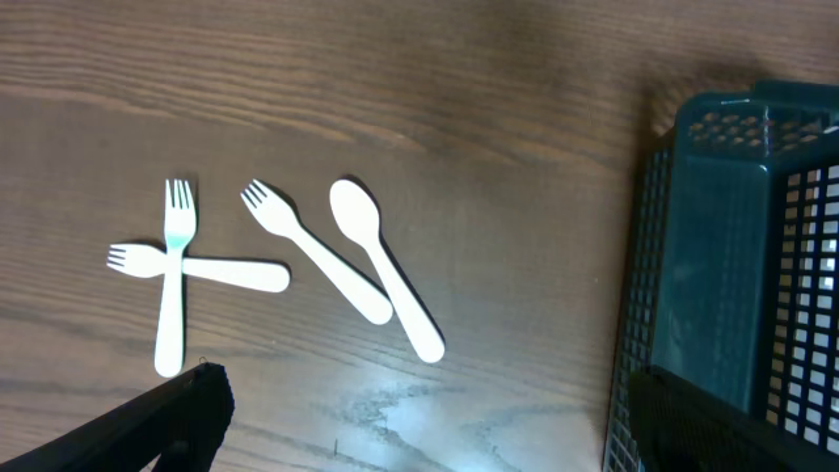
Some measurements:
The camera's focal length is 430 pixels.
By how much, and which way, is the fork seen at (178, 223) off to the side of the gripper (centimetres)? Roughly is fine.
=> 20 to the left
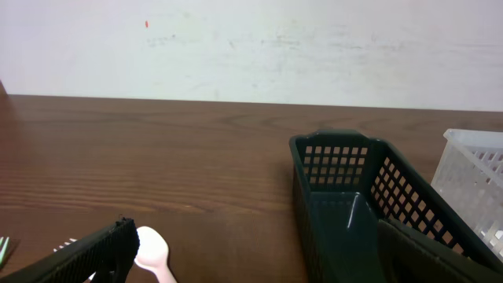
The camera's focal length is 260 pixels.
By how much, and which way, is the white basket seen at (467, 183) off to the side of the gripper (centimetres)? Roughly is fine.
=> 26 to the right
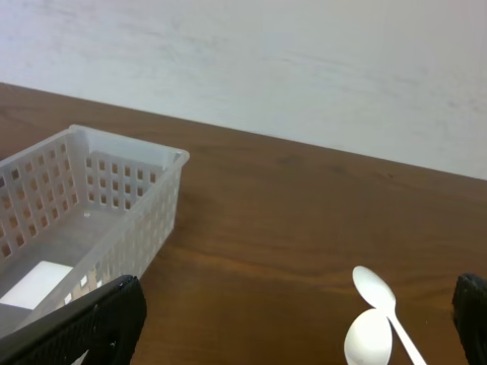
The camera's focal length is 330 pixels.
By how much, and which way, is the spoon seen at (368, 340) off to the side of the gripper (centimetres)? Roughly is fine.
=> 6 to the right
